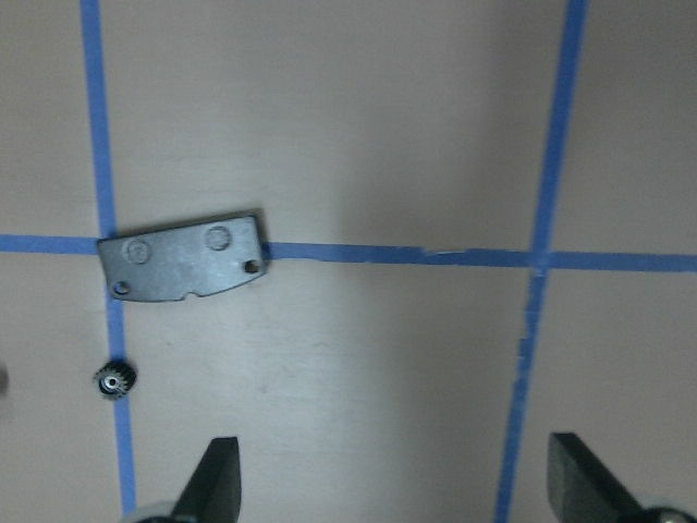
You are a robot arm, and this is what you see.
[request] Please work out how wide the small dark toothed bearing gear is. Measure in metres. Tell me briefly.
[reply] Around 0.02m across.
